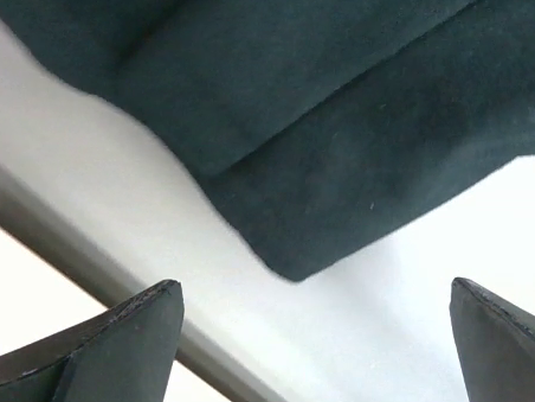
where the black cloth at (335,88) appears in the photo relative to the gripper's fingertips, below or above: Above.
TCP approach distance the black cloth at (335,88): 50mm.
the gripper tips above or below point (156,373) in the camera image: Above.
